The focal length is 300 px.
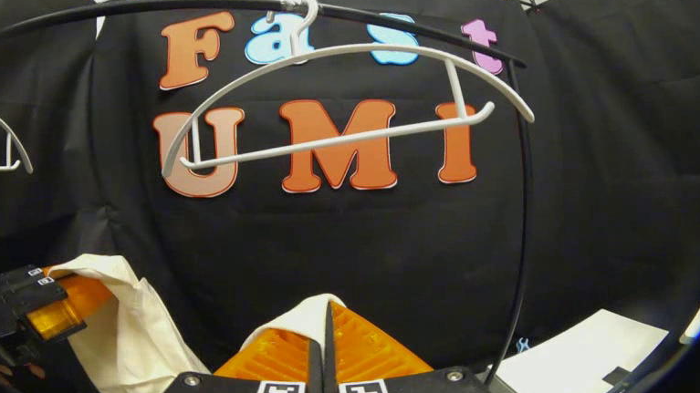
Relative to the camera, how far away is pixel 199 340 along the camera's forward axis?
0.908 m

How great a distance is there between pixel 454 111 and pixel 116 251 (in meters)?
1.362

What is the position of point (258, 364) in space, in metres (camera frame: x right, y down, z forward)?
(-0.032, 0.074, 0.090)

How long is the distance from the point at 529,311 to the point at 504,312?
0.196 m

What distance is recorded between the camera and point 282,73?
0.889m

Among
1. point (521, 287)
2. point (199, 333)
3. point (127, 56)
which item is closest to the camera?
point (521, 287)

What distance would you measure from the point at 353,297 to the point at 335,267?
0.462ft

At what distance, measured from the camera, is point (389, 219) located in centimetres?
95.4

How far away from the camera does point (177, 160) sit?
2.702 ft

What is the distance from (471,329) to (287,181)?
0.984m

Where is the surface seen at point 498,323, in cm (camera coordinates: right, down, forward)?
(65.0, 62.9, 103.0)

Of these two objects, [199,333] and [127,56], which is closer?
[127,56]

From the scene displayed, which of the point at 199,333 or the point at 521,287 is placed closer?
the point at 521,287

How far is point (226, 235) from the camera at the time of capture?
88.1 cm

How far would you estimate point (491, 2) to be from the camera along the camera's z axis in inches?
41.35

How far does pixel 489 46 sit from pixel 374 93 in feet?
2.183

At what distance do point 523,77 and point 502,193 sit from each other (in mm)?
633

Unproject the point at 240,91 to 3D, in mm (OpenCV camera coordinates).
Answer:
(-357, -389, 855)

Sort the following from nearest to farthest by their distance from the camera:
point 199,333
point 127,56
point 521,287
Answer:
point 521,287, point 127,56, point 199,333

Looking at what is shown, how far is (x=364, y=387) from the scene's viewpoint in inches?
2.97

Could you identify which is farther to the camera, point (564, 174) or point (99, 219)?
point (564, 174)

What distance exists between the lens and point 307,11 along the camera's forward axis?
0.885 feet

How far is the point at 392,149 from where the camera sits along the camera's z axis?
95.8 centimetres
